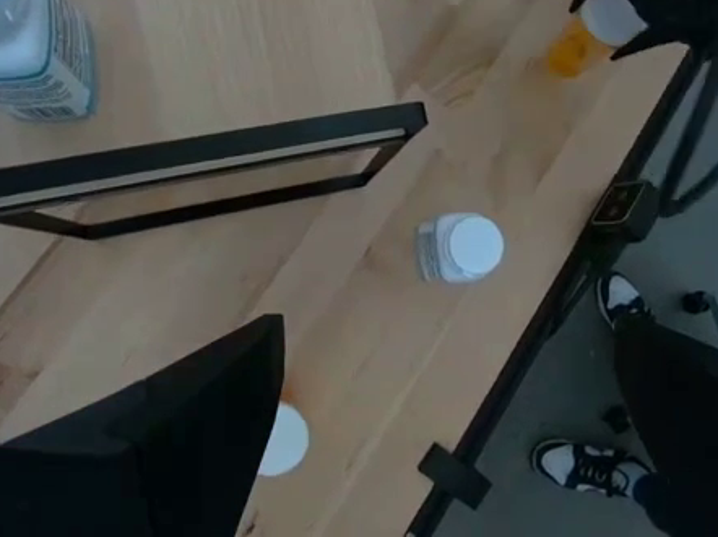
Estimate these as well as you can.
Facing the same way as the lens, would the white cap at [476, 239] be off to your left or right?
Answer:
Right.
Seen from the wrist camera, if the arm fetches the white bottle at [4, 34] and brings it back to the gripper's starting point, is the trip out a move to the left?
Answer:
Yes.
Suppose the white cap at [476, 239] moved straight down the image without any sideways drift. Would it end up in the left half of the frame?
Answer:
No.
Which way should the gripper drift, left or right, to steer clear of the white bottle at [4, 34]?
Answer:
Right.
